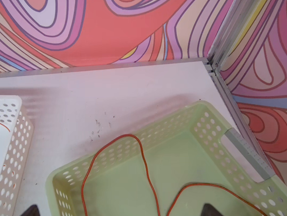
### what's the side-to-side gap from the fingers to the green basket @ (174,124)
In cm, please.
Looks like 10.9 cm to the right.

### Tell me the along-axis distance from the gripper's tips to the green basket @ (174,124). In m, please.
Looks like 0.227 m.

